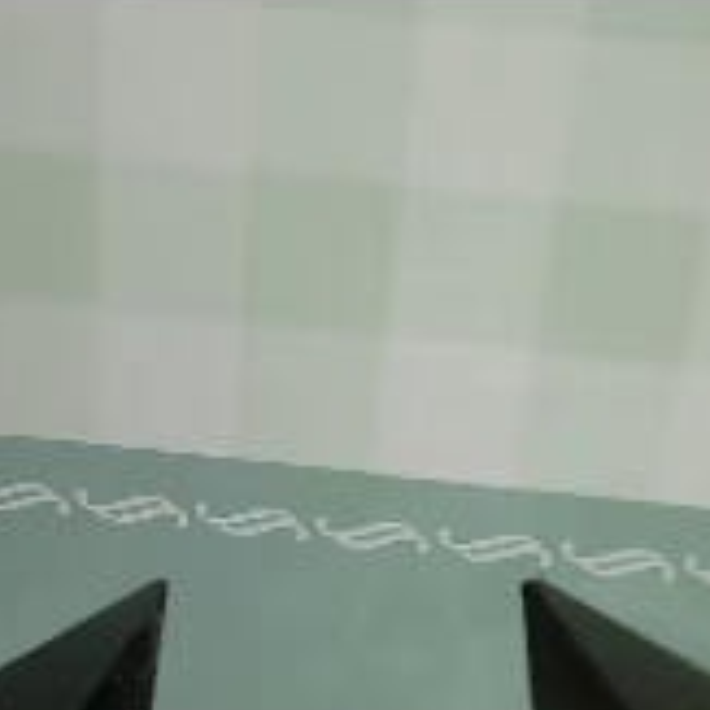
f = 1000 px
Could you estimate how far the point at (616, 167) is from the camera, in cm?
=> 26.0 cm
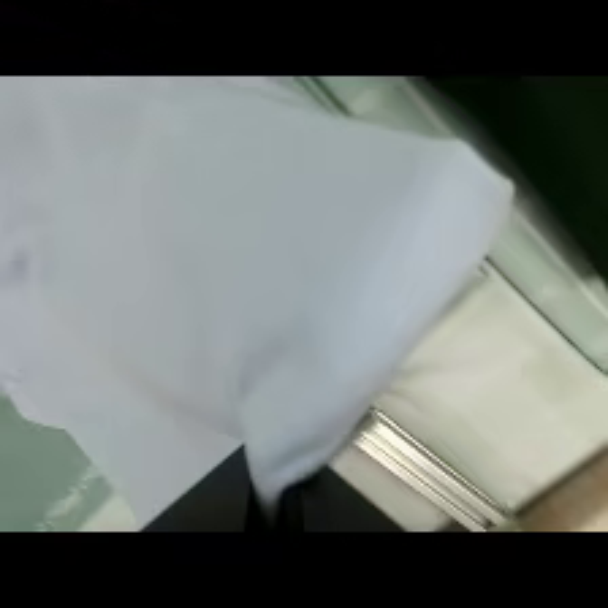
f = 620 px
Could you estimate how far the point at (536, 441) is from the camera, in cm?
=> 40.5 cm
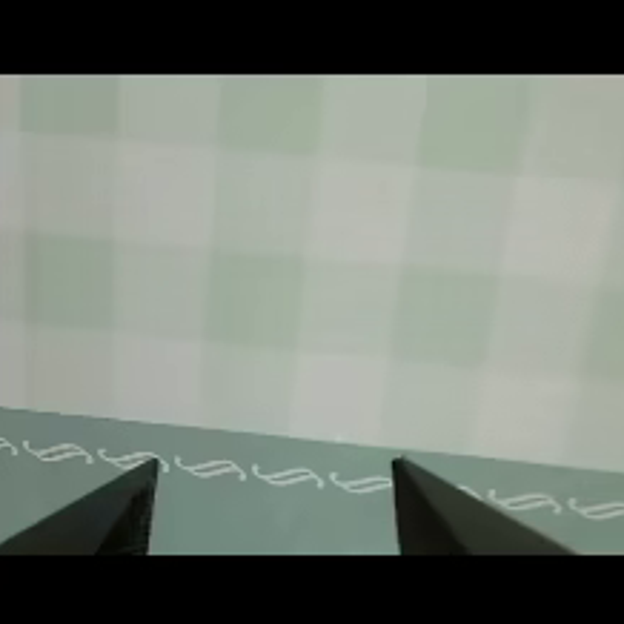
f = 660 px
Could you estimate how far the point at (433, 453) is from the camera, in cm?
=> 29.0 cm
